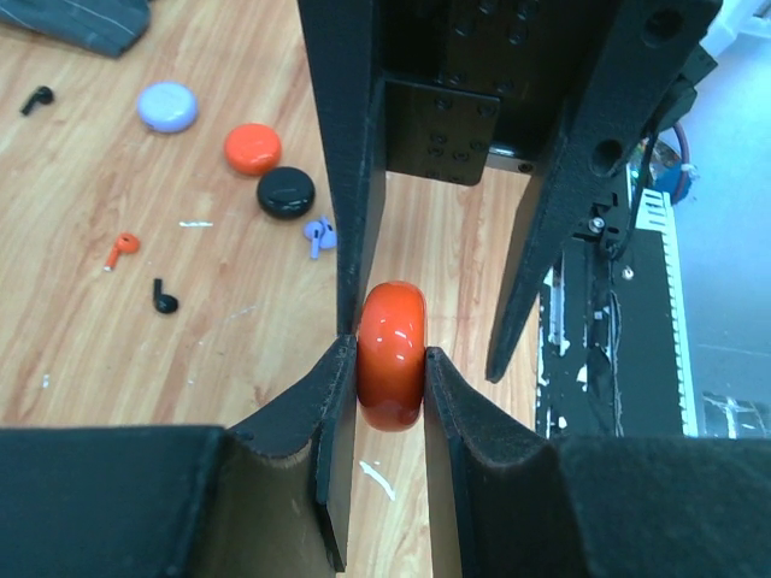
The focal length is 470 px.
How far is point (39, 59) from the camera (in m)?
0.441
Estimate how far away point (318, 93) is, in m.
0.131
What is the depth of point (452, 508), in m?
0.067
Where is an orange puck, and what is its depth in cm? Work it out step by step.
Position in the image: (253, 145)
Edge pixels: (224, 149), (281, 149)
Size in pixels = 281 − 224 = 57 px
Physical size ≈ 4.8 cm
Depth = focal length × physical size / size in pixels = 470 × 4.8 / 57 = 39.6 cm
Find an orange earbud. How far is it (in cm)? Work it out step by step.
Position in the image: (127, 243)
Edge pixels: (104, 267), (134, 236)
Size in pixels = √((134 − 104)² + (267 − 236)²) = 43 px
Physical size ≈ 3.3 cm
Depth = focal length × physical size / size in pixels = 470 × 3.3 / 43 = 36.1 cm
